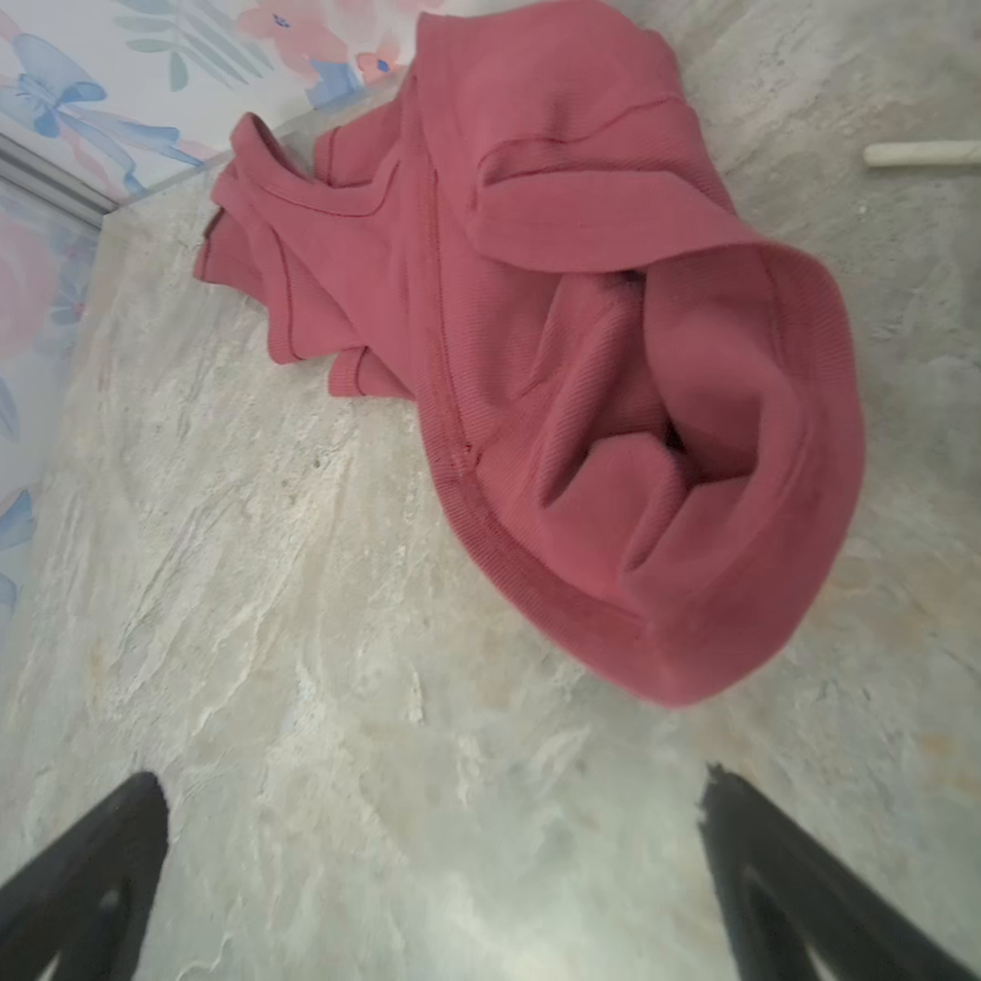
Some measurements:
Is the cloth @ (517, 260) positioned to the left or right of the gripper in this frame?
Right
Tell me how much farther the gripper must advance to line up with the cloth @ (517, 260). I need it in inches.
7.0 inches
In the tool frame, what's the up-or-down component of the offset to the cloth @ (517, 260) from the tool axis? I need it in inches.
Up by 2.5 inches
